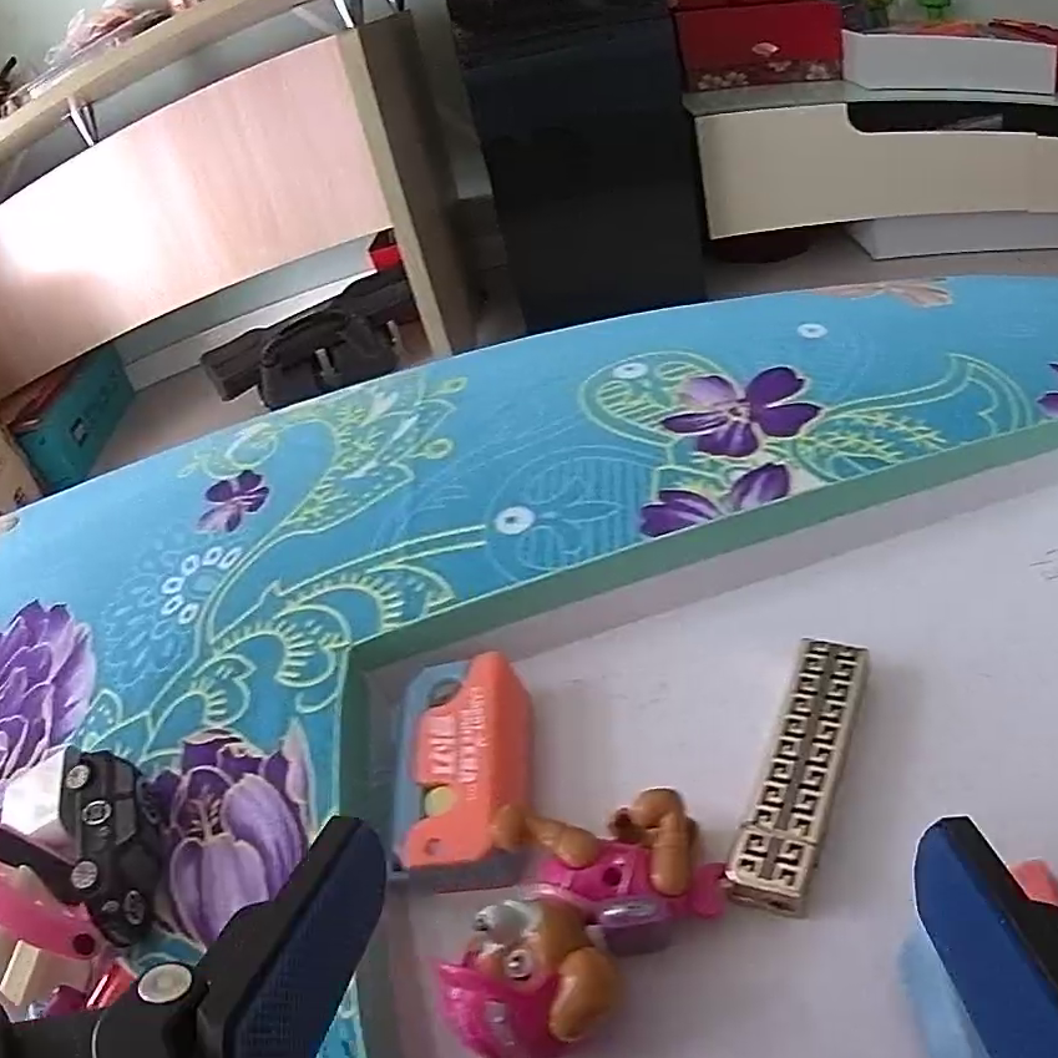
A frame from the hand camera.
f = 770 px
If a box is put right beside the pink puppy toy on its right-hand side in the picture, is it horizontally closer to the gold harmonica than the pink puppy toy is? yes
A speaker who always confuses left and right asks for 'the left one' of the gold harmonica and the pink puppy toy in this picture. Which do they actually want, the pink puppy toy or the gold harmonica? the gold harmonica
